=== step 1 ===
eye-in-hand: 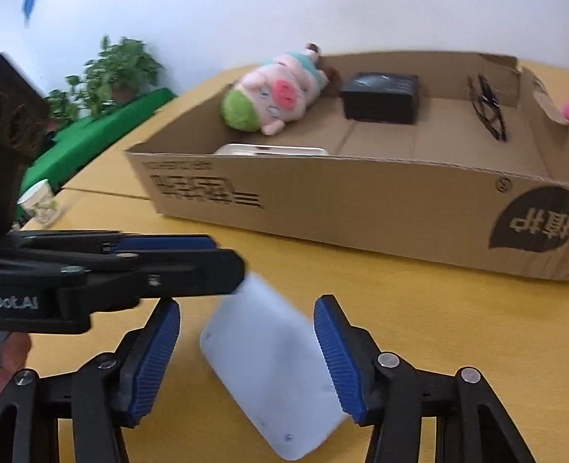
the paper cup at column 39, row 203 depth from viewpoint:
39.7 centimeters
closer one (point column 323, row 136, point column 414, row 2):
point column 323, row 136
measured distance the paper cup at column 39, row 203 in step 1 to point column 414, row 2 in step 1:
103.4 centimeters
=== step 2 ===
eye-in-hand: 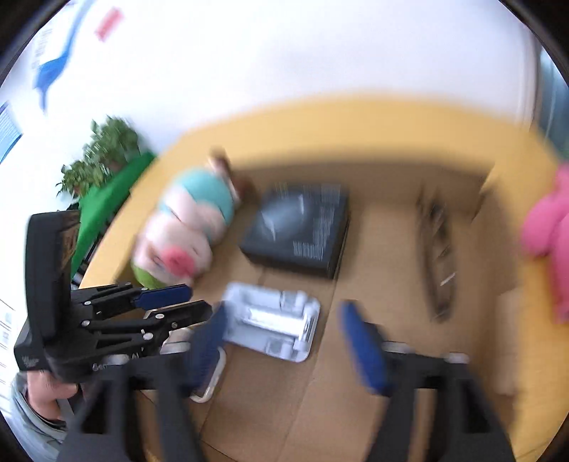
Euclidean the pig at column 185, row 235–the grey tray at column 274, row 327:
14.1 centimeters
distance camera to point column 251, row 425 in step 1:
14.7 centimeters
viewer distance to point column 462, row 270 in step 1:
18.8 centimeters
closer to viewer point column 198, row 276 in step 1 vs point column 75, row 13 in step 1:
point column 198, row 276 in step 1
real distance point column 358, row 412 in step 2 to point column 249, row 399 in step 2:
10.5 centimeters
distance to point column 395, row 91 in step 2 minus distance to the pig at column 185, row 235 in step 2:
21.6 centimeters
